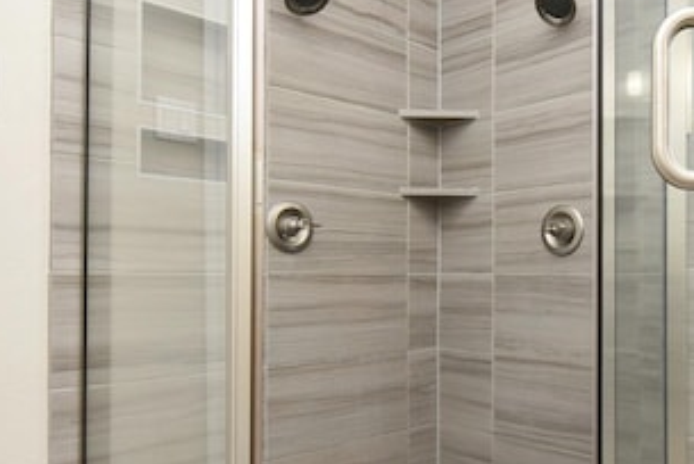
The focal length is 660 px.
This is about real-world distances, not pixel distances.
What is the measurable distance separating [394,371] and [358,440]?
26 centimetres

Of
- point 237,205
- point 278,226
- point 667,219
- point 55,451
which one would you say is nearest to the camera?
point 667,219

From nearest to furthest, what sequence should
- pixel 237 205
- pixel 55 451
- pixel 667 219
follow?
1. pixel 667 219
2. pixel 237 205
3. pixel 55 451

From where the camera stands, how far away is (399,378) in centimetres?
225

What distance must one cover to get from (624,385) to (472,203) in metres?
1.34

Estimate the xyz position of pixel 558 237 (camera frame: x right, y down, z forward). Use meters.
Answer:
(0.66, 0.02, 1.98)

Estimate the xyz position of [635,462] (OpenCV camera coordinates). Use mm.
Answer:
(437, 351, 925)

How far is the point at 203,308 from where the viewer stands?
125 centimetres

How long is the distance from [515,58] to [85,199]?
4.42 feet

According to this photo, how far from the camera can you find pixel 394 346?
2244 mm

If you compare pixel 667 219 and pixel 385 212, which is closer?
pixel 667 219

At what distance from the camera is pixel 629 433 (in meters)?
0.95

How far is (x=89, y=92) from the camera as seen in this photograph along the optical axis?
1766mm

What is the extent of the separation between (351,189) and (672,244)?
1.43 m

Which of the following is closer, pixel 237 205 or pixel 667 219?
pixel 667 219

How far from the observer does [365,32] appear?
2.26 metres

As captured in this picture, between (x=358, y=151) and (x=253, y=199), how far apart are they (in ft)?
3.63

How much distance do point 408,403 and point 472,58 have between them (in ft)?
4.04

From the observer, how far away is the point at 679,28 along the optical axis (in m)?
0.71

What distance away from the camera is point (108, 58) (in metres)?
1.68

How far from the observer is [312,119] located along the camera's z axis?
6.98ft

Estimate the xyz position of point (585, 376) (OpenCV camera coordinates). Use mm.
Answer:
(722, 437, 1882)

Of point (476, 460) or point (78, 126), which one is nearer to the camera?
point (78, 126)
